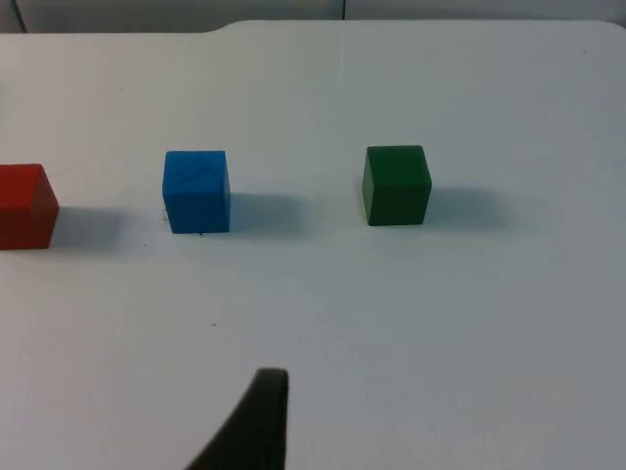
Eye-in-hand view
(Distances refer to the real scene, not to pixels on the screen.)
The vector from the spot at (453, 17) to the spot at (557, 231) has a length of 39 centimeters.
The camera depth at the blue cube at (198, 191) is 47 centimeters.
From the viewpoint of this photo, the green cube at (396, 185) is 48 centimeters away.
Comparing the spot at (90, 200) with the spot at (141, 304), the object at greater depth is the spot at (90, 200).
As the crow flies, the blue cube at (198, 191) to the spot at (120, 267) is 9 centimeters.
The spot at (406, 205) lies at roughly 50 centimeters from the camera.
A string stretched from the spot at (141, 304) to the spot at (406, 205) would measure 23 centimeters.
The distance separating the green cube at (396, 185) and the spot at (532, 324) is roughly 15 centimeters.
